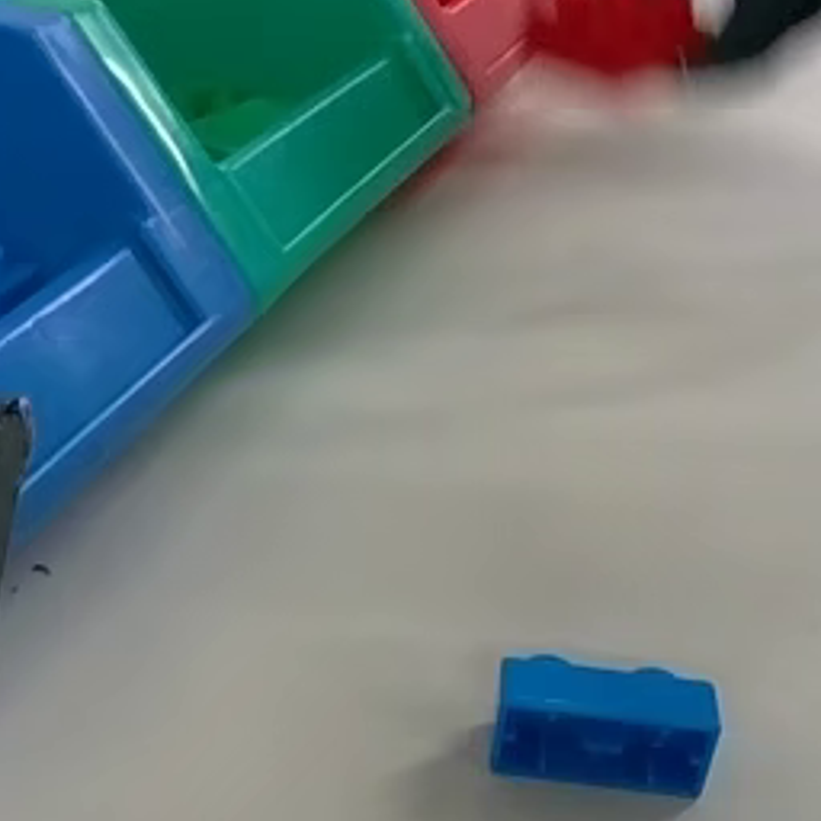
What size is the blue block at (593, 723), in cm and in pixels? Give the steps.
Actual size: about 3.2 cm
Opposite edges: (499, 712), (715, 738)
Size in the image = sqrt((715 - 499)^2 + (738 - 712)^2) = 218 px
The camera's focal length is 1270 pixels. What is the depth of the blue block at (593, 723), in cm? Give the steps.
Depth = focal length * actual size / size in the image = 1270 * 3.2 / 218 = 18.6 cm
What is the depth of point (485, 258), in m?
0.331
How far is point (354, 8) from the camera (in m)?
0.333
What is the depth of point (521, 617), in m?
0.228
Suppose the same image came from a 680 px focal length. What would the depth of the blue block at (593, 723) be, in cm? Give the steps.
Depth = focal length * actual size / size in the image = 680 * 3.2 / 218 = 10.0 cm
